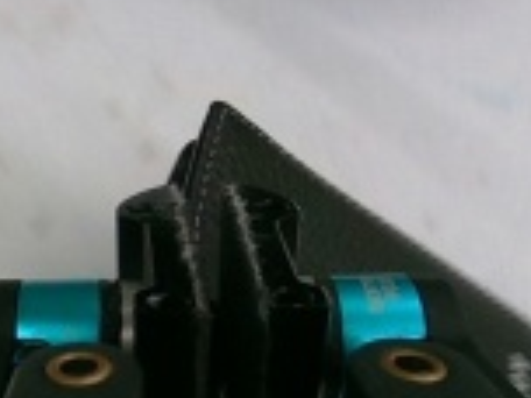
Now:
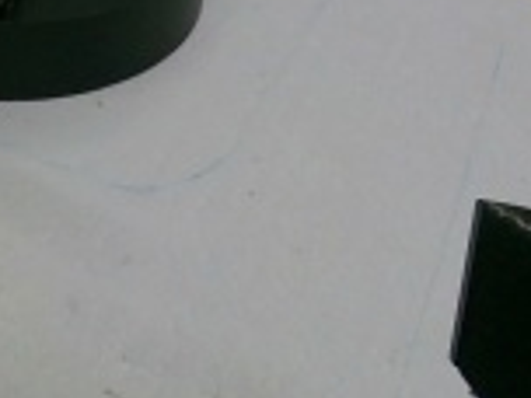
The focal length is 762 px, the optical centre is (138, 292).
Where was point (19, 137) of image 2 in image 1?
[363, 12]
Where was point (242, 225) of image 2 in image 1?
out of view
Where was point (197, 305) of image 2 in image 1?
out of view
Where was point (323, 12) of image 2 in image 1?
out of view
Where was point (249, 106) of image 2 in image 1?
out of view
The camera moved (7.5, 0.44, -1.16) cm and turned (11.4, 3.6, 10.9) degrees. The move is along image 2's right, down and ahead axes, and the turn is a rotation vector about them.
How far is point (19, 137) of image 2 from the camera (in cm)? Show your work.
Match in image 1: (363, 12)
Lens distortion: small
With the camera's turn undone = (363, 12) rotated by (-11.4, -3.6, -10.9) degrees = (262, 146)
Parallax in x = 262 − 19 = 243 px
Pixels from centre = 262 − 138 = 124 px
Depth = (focal length × move right − pixels from centre × move ahead) / parallax = (762 × 7.5 − 124 × (-1.16)) / 243 = (5715 − (-143.84)) / 243 = 5858.84 / 243 = 24.1 cm
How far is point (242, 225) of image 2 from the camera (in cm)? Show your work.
Match in image 1: out of view, so can't triangulate
Depth by eye ≈ 22.4 cm
